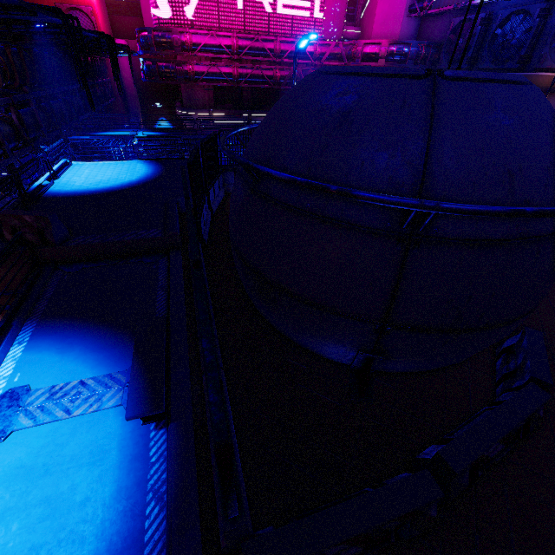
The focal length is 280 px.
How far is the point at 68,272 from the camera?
8.30 meters

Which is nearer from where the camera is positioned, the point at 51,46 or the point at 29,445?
the point at 29,445

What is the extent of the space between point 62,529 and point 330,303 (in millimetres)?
4932

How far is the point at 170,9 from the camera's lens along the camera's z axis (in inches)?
1151

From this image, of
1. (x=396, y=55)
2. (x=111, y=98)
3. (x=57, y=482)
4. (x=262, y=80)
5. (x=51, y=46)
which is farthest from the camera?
(x=111, y=98)

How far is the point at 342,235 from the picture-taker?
4223 mm

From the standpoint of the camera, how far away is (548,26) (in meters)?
21.8

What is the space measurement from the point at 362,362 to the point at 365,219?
2836 millimetres

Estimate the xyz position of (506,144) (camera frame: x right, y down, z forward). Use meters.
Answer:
(3.16, -1.84, 3.83)

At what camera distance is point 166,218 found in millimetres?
10055

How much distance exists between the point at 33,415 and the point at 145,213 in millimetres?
7324

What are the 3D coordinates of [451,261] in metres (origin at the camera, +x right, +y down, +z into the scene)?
(2.49, -0.23, 3.97)

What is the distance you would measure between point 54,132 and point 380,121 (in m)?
22.3

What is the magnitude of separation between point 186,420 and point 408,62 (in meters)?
38.8

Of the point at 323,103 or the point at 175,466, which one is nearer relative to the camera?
the point at 175,466

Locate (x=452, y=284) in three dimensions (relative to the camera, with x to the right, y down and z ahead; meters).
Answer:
(2.57, 0.11, 4.08)

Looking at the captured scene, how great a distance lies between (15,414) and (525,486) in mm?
8553

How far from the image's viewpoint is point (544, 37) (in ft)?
72.6

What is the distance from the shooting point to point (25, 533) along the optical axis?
3.70 metres

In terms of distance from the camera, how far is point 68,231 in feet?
28.5

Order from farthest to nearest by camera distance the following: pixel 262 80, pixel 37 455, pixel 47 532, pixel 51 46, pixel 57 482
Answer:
pixel 262 80, pixel 51 46, pixel 37 455, pixel 57 482, pixel 47 532

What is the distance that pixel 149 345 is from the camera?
215 inches

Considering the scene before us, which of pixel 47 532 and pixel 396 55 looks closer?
pixel 47 532
